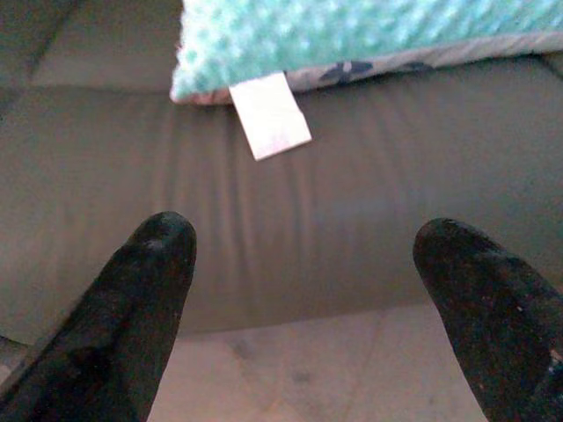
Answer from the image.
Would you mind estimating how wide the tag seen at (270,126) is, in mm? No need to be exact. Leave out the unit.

46

